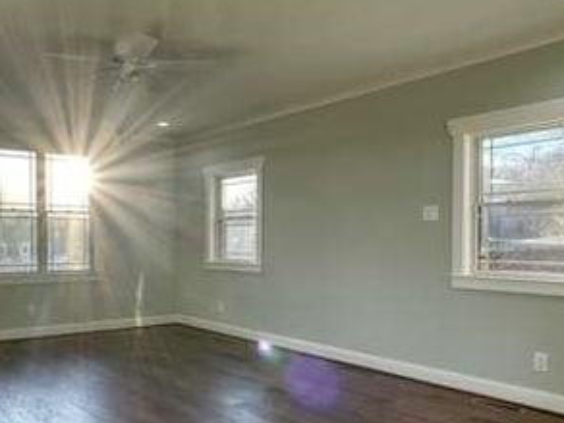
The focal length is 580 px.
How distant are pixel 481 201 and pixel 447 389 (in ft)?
4.83

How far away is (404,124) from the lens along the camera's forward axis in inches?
209

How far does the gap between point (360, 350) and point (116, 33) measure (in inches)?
138

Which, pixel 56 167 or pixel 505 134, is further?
pixel 56 167

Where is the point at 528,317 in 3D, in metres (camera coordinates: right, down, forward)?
(1.66, 0.77, 4.55)

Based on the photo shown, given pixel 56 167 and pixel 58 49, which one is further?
pixel 56 167

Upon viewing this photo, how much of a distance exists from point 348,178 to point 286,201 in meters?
0.84

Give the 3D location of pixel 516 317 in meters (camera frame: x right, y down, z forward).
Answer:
(1.61, 0.78, 4.61)

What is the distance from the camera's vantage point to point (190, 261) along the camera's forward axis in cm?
756

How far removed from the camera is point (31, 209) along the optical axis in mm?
6403

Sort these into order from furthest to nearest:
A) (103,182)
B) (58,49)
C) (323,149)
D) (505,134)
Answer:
1. (103,182)
2. (323,149)
3. (505,134)
4. (58,49)

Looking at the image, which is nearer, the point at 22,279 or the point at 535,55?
the point at 535,55

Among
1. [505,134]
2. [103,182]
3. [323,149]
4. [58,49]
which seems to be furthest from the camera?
[103,182]

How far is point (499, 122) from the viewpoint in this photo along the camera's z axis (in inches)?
185

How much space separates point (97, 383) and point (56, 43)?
8.63 ft

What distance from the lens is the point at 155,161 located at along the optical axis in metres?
7.63

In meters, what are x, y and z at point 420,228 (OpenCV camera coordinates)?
(1.08, 0.16, 5.18)

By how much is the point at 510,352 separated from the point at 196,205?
4118 mm

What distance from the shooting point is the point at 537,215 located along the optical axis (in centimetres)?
463

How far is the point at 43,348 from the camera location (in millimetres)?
5674

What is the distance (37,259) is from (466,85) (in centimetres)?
471

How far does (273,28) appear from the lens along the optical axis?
3.94m

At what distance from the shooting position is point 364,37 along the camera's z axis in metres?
4.25
